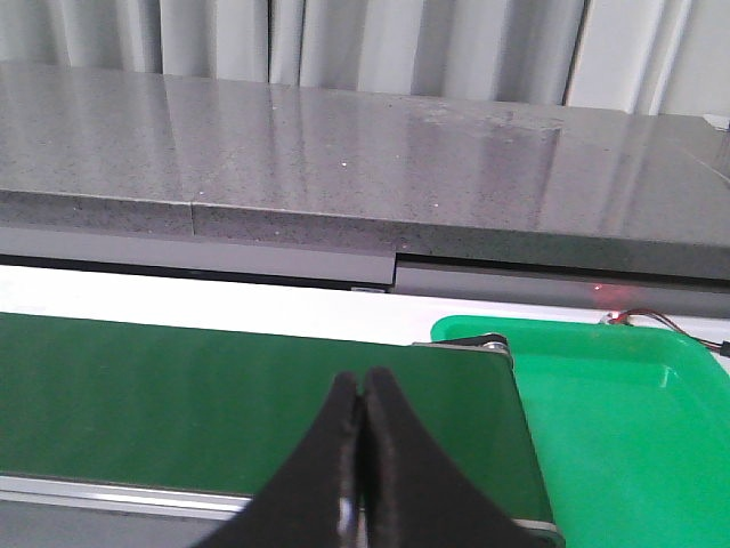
How far is the green tray @ (x=616, y=421) away from the belt @ (x=228, y=388)?
a) 0.32 metres
b) 0.71 metres
a
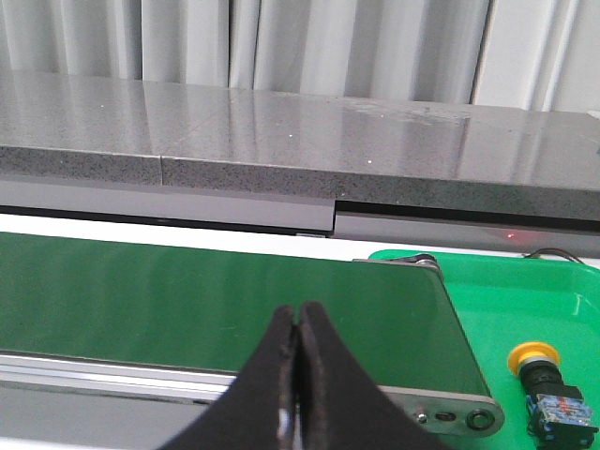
How far is the green tray @ (x=506, y=291) away from the spot at (x=458, y=99)?
a) 0.39 metres
b) 1.41 metres
c) 0.75 metres
c
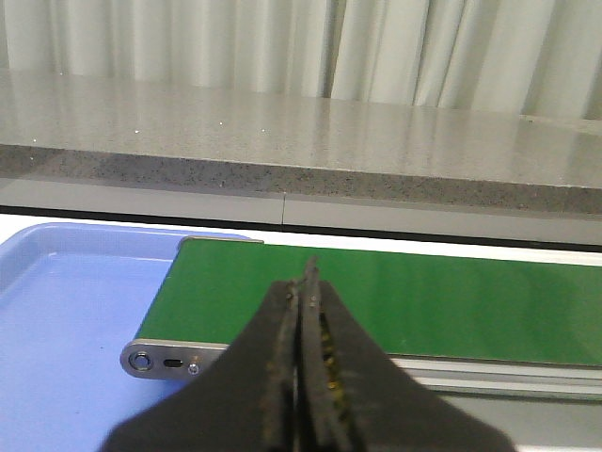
How far is the blue tray @ (x=66, y=311) away from the spot at (x=109, y=317)?
a) 0.08 metres
b) 0.02 metres
c) 0.01 metres
d) 0.04 metres
d
